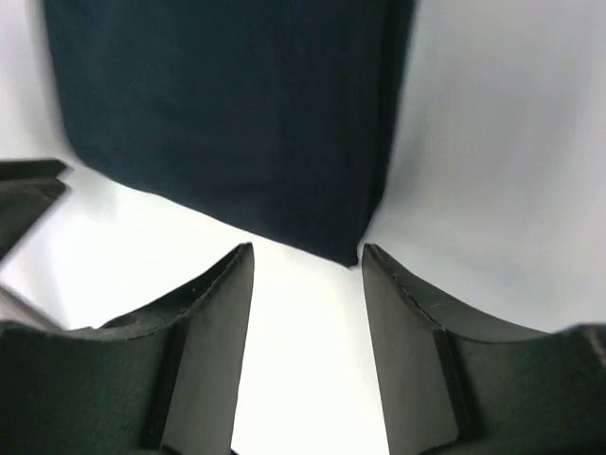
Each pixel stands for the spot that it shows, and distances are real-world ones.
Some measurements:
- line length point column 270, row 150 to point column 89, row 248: 261 millimetres.
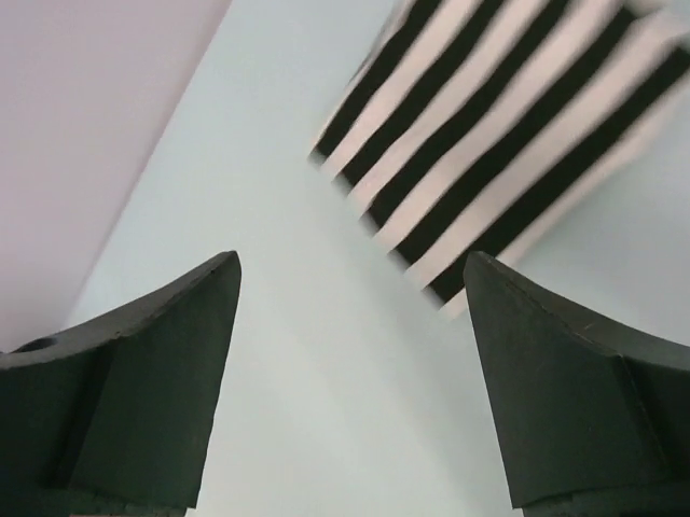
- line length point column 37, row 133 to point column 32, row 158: 32 millimetres.
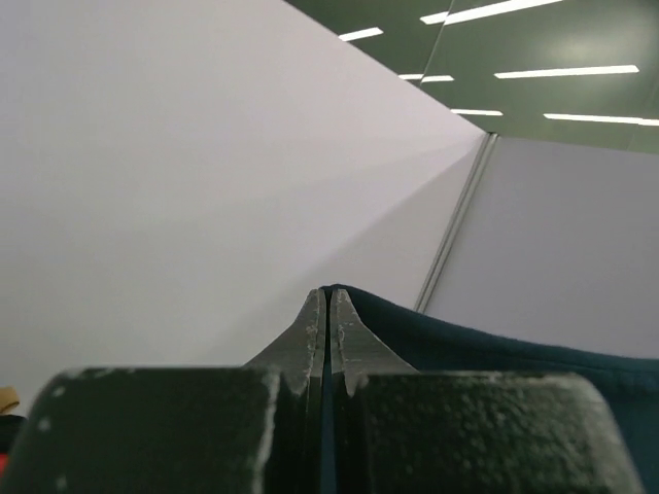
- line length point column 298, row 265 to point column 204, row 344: 271 millimetres.
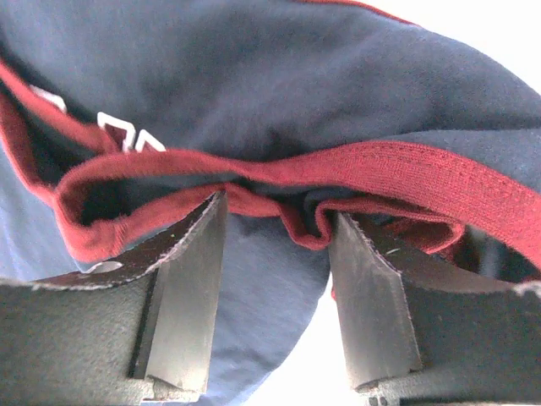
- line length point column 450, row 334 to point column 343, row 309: 67 millimetres.
